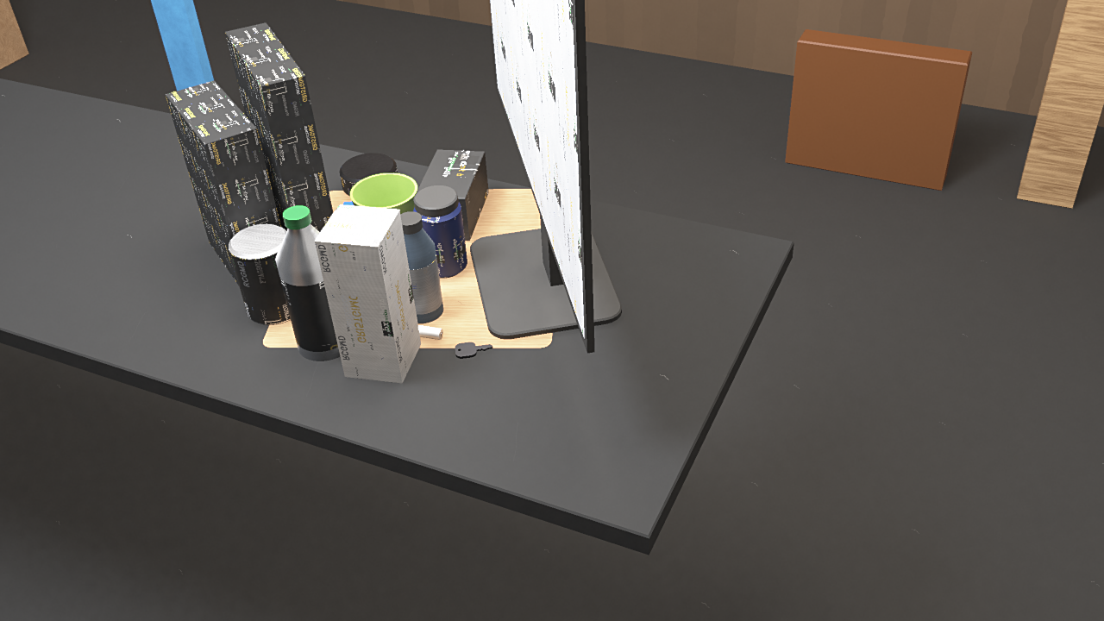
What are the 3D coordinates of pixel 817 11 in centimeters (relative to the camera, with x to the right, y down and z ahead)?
(83.6, -94.2, 337.3)

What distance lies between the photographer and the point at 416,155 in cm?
323.6

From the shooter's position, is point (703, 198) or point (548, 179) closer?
point (548, 179)

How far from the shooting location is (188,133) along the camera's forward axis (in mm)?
1327

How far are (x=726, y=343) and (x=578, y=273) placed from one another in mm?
301

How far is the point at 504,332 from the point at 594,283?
0.483 ft

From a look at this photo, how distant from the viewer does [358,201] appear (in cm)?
143.2

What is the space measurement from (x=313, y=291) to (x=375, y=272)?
113 millimetres

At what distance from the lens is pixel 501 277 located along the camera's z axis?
1.40 m

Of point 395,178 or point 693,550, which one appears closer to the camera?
point 395,178

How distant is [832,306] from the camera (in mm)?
2571

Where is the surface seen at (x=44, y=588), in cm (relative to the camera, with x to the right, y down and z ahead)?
(-95.7, 52.4, 201.7)

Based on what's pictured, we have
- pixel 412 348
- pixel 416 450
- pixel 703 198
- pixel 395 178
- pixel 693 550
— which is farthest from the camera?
pixel 703 198

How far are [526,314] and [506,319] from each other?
2.6 centimetres

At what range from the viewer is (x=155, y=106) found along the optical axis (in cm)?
357.7

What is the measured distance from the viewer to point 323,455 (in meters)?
2.26

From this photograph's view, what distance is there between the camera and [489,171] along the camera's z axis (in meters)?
3.14
